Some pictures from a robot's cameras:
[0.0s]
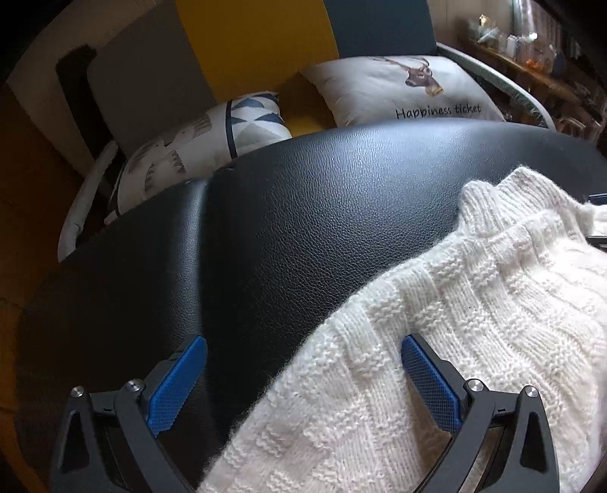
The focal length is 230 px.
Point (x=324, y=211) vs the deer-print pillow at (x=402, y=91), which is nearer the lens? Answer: Point (x=324, y=211)
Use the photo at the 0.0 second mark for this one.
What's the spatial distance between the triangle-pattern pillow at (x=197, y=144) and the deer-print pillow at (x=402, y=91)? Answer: 46cm
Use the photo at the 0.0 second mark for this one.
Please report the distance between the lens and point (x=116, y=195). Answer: 42cm
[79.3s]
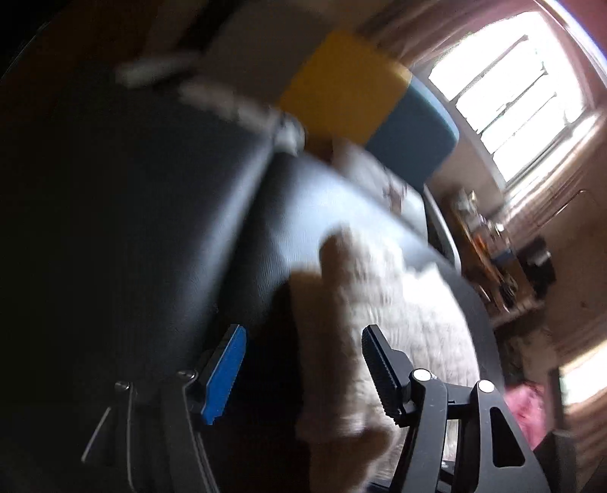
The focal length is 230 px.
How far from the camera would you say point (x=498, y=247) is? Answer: 125cm
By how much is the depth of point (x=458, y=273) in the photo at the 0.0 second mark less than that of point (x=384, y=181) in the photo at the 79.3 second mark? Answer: 67cm
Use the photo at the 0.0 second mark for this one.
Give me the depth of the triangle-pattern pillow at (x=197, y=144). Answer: 40cm
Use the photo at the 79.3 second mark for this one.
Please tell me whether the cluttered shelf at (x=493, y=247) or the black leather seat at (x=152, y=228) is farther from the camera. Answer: The cluttered shelf
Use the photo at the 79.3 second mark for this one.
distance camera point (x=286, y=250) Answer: 24cm
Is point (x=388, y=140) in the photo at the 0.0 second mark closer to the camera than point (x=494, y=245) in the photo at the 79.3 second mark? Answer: Yes
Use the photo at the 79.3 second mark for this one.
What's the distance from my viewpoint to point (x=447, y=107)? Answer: 90cm
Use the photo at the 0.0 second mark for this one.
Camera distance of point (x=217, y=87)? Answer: 49cm
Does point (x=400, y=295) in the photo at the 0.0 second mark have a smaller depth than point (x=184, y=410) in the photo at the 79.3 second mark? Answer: No
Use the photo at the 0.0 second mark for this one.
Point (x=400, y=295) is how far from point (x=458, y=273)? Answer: 4cm
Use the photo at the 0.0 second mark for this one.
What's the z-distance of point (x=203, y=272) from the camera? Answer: 17cm
